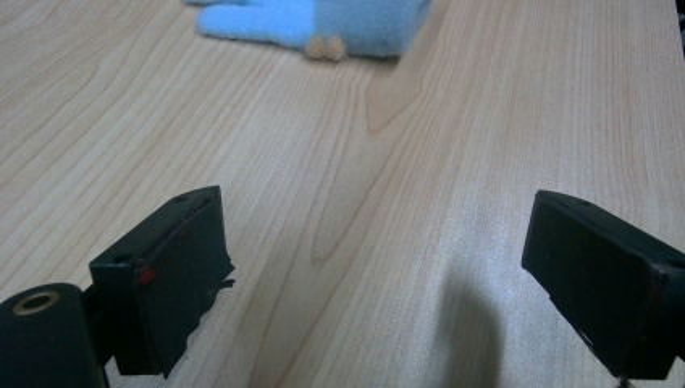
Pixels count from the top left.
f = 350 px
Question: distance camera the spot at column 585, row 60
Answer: 168 millimeters.

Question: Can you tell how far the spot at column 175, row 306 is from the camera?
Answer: 71 millimeters.

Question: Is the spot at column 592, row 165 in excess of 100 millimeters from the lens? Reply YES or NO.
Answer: YES.

